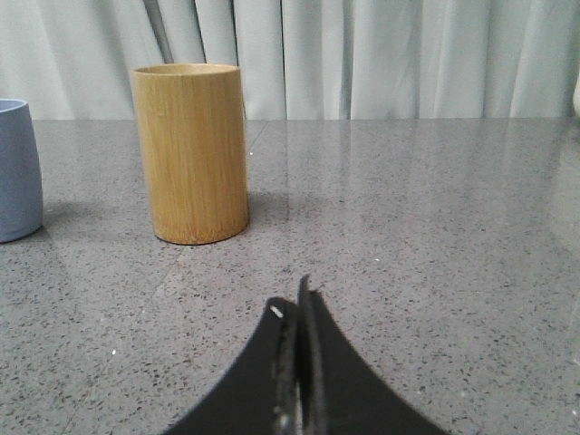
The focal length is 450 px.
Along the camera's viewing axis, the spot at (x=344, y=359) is 8.2 cm out.
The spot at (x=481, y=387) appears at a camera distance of 21.4 cm.
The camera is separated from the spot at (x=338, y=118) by 75.5 cm.
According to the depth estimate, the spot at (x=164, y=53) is 73.8 cm from the camera.
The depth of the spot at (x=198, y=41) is 73.8 cm.
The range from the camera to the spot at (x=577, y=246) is 33.4 cm.
